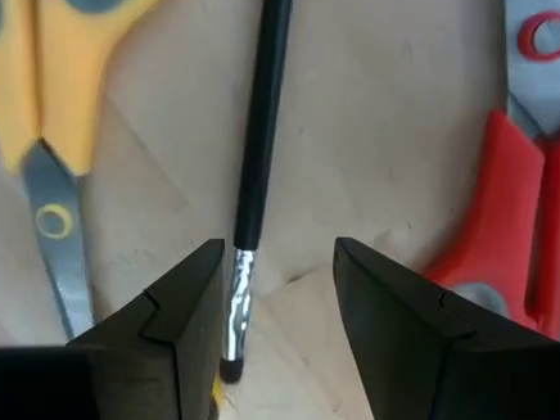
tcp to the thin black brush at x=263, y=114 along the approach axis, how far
That'd be 14 mm.

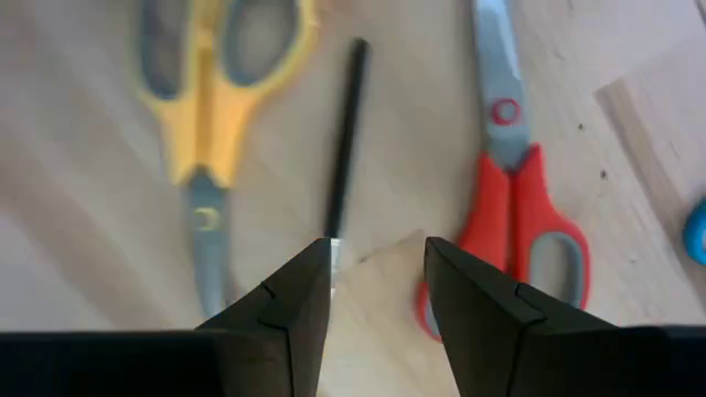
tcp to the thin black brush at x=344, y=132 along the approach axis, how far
That'd be 56 mm.

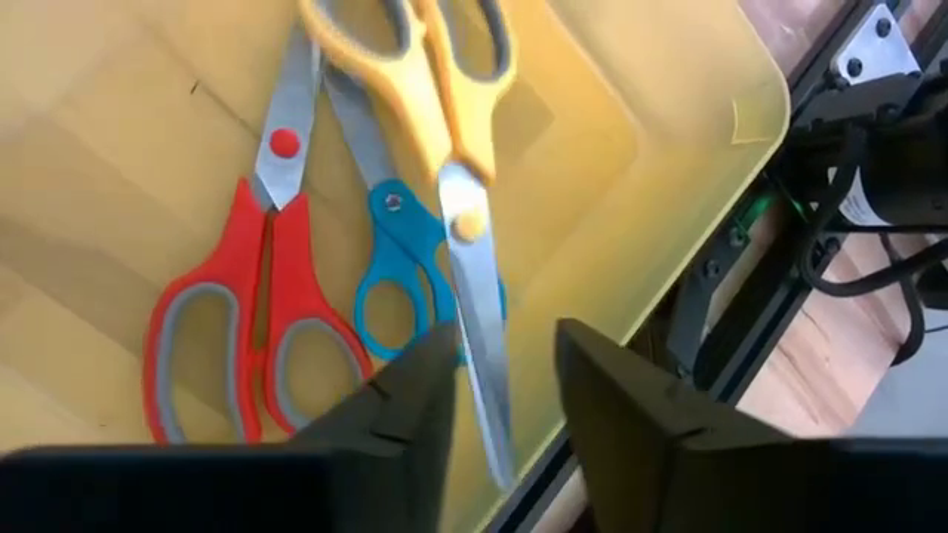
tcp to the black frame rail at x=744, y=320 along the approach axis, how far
That'd be 125 mm.

